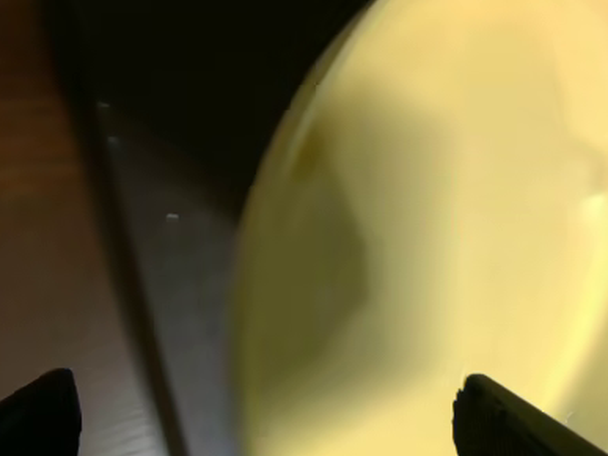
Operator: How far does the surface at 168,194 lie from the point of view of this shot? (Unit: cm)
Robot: 27.4 cm
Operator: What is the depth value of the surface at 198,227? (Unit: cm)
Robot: 27.8 cm
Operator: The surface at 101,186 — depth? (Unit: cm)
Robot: 26.3 cm
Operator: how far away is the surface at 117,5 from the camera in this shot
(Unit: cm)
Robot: 26.7 cm
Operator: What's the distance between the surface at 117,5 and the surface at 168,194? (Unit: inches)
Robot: 4.2 in
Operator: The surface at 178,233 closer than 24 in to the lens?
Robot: yes
